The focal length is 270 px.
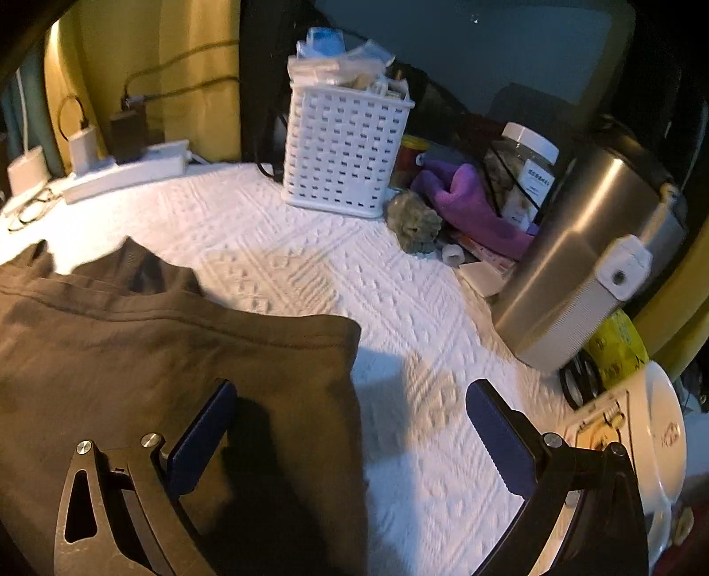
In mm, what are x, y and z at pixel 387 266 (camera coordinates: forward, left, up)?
(212, -27, 28)

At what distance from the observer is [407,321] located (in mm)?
180

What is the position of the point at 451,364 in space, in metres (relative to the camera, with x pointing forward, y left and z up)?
(0.164, -0.062, -0.039)

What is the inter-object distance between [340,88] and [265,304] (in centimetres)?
16.7

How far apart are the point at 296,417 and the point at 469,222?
0.204 m

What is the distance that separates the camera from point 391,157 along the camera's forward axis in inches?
8.16

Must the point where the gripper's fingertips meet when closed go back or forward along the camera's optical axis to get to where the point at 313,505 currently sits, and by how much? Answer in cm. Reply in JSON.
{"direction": "back", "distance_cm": 4.0}

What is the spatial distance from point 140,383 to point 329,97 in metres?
0.226

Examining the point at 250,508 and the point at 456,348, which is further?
the point at 456,348

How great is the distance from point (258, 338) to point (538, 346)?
162mm

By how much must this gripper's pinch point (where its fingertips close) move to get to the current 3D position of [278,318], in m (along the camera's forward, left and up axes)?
(0.016, 0.041, 0.028)

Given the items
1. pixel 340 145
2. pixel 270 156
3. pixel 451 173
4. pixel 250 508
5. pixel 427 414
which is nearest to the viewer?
pixel 250 508

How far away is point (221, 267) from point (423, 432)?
16.8 cm

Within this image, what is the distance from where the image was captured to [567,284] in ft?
0.384

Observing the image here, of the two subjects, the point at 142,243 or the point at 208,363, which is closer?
the point at 208,363

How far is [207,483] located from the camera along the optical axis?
8.6cm

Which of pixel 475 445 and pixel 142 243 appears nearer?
pixel 475 445

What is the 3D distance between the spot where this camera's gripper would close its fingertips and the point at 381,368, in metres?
0.030

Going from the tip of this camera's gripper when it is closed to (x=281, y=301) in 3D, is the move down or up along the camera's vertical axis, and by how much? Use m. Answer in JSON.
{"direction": "up", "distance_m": 0.037}

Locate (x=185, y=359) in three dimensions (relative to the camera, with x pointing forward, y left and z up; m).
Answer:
(0.116, 0.081, -0.028)

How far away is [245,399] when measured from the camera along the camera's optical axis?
0.114m

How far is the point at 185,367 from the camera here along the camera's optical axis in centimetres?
11.4

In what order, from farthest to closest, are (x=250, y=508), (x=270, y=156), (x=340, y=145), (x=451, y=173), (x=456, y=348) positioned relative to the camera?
1. (x=270, y=156)
2. (x=451, y=173)
3. (x=340, y=145)
4. (x=456, y=348)
5. (x=250, y=508)

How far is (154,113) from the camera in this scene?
0.724ft

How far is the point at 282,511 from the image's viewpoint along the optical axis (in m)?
0.085

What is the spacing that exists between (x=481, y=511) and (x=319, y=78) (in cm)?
30.1

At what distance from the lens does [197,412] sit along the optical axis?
0.080 m
